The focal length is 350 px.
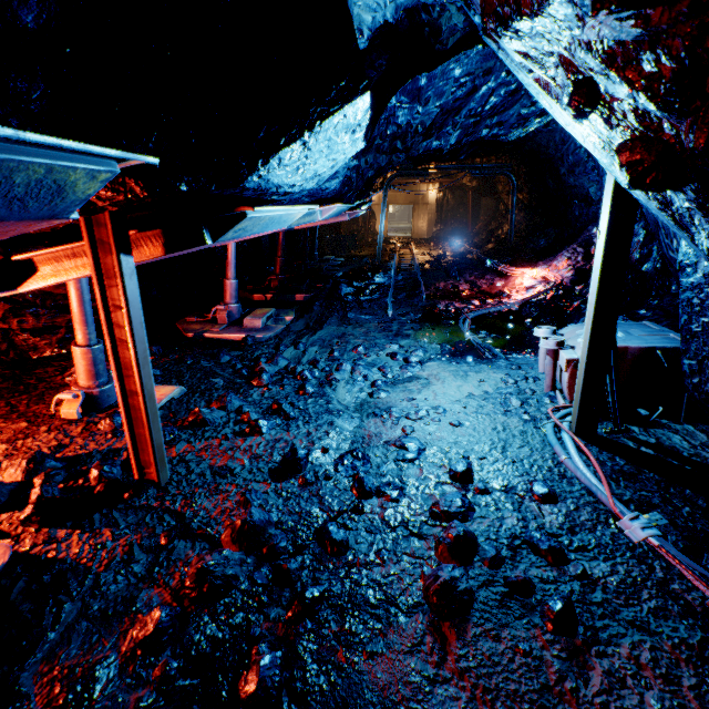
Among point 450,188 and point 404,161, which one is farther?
point 450,188

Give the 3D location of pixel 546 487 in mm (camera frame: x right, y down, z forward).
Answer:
(1533, 1065, 2828)

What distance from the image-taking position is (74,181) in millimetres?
1188

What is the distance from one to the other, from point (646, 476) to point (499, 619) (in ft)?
6.58

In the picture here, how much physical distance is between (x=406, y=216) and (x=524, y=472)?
2281 inches

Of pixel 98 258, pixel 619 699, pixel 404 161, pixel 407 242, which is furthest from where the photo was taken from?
pixel 407 242

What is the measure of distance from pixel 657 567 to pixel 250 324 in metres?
6.07

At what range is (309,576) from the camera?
89.0 inches

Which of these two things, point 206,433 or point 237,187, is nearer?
point 237,187

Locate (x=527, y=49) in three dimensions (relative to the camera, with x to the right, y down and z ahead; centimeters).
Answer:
(62, -108, 126)

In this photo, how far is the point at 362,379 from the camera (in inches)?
195

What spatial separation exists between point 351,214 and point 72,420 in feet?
21.3

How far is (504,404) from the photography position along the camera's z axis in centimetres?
414

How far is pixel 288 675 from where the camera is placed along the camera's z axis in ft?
5.88

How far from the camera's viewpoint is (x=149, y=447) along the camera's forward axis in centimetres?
268

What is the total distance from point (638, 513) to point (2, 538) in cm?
438

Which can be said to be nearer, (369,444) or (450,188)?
(369,444)

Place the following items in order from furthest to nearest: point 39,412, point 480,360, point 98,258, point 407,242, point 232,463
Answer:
point 407,242
point 480,360
point 39,412
point 232,463
point 98,258

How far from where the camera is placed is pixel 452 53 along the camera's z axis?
545 centimetres

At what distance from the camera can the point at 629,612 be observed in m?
2.04

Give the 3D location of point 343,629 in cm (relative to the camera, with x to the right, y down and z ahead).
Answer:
(-6, 154, 198)

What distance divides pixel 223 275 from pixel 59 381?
6.65 meters

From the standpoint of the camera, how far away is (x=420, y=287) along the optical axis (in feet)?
34.4
